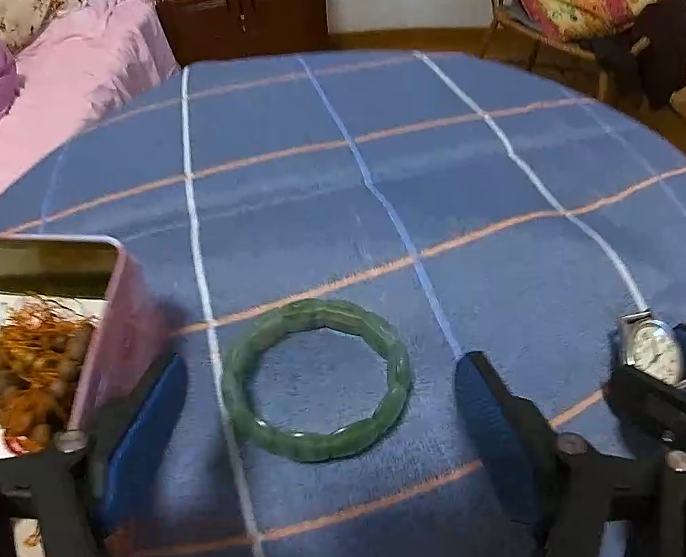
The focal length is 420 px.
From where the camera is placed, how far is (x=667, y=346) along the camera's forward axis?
13.0cm

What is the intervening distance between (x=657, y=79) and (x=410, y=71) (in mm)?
939

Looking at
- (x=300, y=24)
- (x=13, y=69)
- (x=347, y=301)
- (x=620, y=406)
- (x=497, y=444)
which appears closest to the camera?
(x=497, y=444)

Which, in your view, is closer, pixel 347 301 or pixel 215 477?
pixel 215 477

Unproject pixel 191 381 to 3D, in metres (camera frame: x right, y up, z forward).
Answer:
(-0.059, -0.042, 0.155)

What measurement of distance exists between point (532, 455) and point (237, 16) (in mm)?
1386

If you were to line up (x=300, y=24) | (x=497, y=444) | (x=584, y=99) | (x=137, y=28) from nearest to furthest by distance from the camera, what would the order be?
(x=497, y=444)
(x=584, y=99)
(x=137, y=28)
(x=300, y=24)

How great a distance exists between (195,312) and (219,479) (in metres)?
0.073

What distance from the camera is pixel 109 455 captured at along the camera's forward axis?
71 mm

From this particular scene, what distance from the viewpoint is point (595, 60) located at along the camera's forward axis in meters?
0.786

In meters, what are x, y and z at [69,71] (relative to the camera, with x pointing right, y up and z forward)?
(-0.619, 0.459, 0.716)

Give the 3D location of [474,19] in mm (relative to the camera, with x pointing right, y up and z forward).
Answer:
(644, 1205, 1640)

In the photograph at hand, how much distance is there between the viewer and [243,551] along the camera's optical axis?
0.116m

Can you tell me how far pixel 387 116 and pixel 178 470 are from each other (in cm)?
22.6

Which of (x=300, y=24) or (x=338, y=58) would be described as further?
(x=300, y=24)

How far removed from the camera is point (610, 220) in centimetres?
19.6

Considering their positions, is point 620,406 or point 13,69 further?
point 13,69

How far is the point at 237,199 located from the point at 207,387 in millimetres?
99

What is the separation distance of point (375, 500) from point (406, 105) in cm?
22.9

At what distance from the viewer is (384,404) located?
0.464ft

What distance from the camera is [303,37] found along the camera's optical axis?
1.200 metres

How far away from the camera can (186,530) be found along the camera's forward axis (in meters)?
0.119

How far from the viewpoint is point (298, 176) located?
0.715 ft
